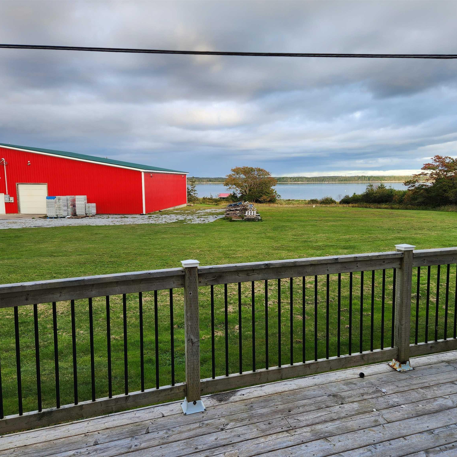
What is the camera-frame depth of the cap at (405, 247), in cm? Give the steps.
Opposite edges: (395, 247), (415, 247)
True span across the line of sight ≈ 17.5 cm
Apparent span = 415 - 395 = 20 px
Focal length ≈ 400 px
Distance = focal length * true span / apparent span = 400 * 17.5 / 20 = 350.0 cm
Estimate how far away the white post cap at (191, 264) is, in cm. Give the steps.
Opposite edges: (181, 264), (199, 262)
True span across the line of sight ≈ 11.9 cm
Apparent span = sqrt((199 - 181)^2 + (264 - 262)^2) = 18 px
Distance = focal length * true span / apparent span = 400 * 11.9 / 18 = 264.4 cm
